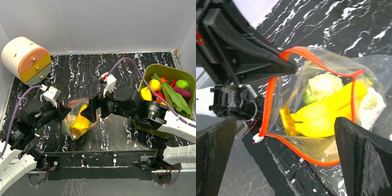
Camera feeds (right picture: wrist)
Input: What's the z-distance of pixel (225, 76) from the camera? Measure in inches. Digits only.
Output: 9.1
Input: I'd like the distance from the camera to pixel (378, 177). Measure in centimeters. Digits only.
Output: 7.6
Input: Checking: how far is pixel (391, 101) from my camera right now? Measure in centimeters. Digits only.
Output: 39.5
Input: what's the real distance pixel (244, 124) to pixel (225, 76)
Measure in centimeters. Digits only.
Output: 34.4
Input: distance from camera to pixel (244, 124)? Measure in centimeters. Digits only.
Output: 55.1
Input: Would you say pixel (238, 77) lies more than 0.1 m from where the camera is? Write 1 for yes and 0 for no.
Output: 1
